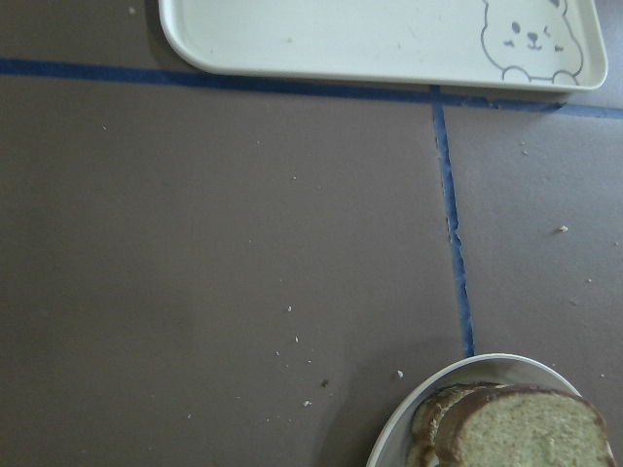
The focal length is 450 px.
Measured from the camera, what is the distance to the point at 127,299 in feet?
0.82

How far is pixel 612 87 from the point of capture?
41.8cm

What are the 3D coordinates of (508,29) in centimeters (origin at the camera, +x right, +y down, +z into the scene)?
(16.5, -17.4, 37.9)

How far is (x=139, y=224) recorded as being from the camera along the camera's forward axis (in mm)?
258

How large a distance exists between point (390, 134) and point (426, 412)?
18.8cm

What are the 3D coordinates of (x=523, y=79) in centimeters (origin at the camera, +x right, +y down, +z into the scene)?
(17.6, -13.1, 37.6)

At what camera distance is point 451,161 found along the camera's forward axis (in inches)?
13.42

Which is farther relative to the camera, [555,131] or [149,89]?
[555,131]

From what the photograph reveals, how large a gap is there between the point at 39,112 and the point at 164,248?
0.331 feet

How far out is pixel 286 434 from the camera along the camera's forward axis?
0.27m

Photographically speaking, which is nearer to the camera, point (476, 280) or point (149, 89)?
point (149, 89)

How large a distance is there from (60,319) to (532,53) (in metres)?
0.41

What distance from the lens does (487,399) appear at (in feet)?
0.81

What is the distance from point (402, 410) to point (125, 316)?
0.17 m

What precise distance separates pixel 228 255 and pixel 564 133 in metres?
0.31

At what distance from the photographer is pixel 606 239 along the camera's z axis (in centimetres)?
38.7

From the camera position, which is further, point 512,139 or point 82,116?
point 512,139

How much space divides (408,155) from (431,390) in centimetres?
16.2

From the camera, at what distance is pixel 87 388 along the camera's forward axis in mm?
237

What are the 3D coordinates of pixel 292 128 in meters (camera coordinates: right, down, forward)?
(-0.013, -0.071, 0.300)

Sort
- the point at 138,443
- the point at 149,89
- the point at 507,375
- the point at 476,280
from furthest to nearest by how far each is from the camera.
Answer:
1. the point at 476,280
2. the point at 507,375
3. the point at 149,89
4. the point at 138,443

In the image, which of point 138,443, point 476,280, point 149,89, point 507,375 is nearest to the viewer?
point 138,443

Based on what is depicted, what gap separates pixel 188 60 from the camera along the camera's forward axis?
0.27m
